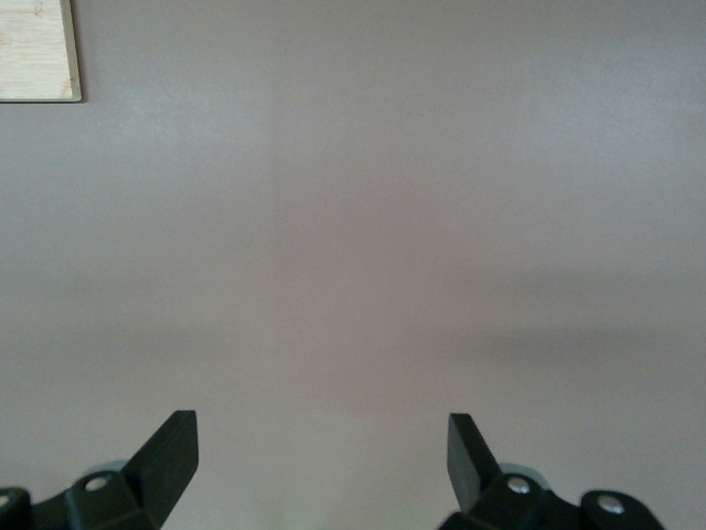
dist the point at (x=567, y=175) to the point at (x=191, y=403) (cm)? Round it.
57 cm

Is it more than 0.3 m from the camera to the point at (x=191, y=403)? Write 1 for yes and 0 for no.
1

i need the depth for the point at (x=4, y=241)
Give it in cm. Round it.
55 cm

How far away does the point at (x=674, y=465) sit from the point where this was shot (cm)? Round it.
58 cm

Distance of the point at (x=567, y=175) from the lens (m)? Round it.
0.51 m

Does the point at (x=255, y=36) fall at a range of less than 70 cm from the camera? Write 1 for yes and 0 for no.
1

